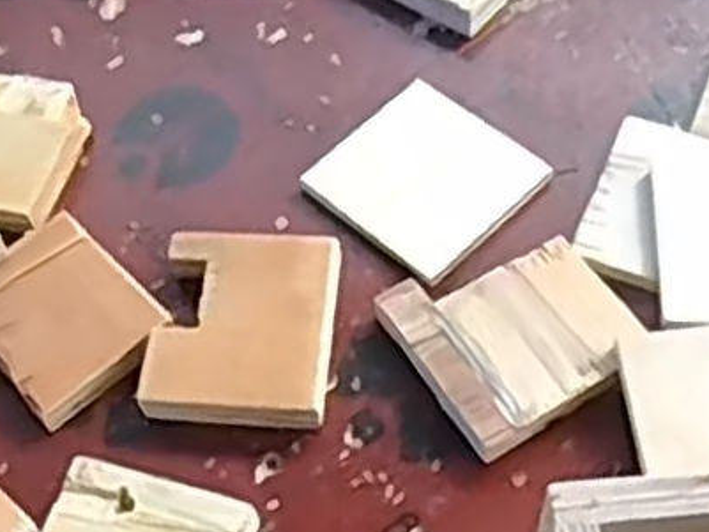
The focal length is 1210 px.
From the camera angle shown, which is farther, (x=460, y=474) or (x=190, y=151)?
(x=190, y=151)

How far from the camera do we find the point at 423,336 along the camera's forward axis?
548 mm

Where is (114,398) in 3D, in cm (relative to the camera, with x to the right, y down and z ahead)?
(-11.1, 6.1, 55.8)

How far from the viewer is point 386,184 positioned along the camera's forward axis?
23.81 inches

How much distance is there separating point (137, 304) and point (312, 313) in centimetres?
8.5

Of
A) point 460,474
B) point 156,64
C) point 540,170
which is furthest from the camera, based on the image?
point 156,64

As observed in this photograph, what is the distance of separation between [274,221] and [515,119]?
0.137 metres

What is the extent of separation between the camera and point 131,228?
24.05 inches

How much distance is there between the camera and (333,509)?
527mm

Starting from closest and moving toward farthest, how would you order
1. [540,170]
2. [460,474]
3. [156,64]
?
[460,474]
[540,170]
[156,64]

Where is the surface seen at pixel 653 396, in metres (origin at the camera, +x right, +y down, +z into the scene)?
(0.124, 0.054, 0.521)

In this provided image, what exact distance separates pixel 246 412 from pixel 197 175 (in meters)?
0.148

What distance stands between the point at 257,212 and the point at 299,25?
5.04 inches

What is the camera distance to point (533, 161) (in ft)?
1.988

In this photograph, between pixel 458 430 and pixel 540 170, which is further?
pixel 540 170

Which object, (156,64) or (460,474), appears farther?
(156,64)

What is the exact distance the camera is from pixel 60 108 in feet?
2.101

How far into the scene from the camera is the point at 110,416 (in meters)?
0.553

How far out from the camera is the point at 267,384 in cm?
54.1

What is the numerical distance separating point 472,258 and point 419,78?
0.112m

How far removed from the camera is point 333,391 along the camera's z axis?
0.558 metres

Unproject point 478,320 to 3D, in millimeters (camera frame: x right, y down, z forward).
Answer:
(55, 24, 549)

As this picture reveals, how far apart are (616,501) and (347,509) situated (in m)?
0.138
